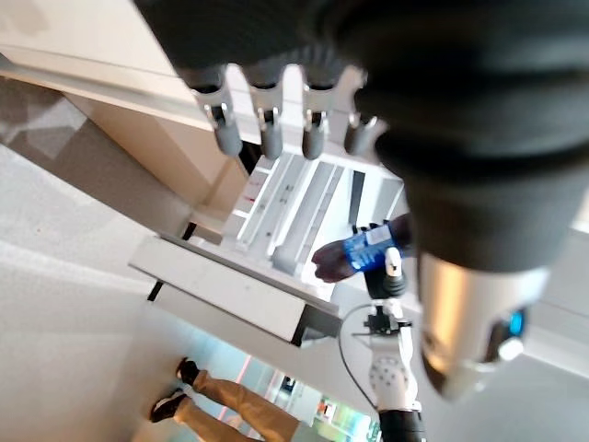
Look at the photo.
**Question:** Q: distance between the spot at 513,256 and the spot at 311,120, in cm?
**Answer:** It comes to 11.6 cm.

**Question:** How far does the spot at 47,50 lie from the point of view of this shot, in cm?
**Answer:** 42.6 cm.

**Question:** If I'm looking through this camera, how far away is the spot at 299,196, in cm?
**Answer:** Estimated at 43.7 cm.

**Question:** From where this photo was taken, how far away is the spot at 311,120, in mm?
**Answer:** Looks like 150 mm.

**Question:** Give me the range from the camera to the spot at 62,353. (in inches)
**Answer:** It's 36.8 in away.

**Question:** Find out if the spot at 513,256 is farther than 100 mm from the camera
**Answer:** No.

